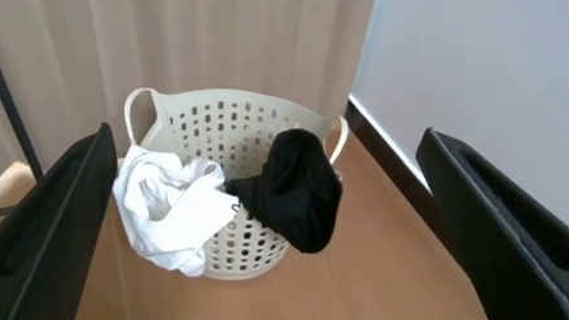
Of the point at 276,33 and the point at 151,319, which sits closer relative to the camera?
the point at 151,319

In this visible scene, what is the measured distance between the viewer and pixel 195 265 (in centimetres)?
87.5

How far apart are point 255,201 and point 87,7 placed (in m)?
0.610

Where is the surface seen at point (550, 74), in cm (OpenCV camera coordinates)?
(50.0, -16.1, 84.7)

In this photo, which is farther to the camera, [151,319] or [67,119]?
[67,119]

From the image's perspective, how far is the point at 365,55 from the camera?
1.362 meters

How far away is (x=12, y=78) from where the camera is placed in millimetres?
949

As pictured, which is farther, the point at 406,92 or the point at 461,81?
the point at 406,92

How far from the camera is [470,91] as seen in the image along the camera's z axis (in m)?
1.024

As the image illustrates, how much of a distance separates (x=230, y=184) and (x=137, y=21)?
1.752ft

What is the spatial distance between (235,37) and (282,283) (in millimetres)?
675

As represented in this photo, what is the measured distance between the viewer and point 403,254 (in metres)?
1.159

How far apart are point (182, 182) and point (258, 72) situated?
23.04 inches

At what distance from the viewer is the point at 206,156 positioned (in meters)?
1.146

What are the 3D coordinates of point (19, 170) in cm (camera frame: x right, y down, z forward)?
(-80.9, 3.3, 119.1)

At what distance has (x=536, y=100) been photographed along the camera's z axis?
2.891 feet

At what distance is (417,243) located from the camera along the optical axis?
1.187 m

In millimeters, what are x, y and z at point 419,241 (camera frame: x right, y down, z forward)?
(369, 225, 1196)

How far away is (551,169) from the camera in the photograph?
2.889 feet

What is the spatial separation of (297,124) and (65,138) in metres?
0.685

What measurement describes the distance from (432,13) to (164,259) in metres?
0.862
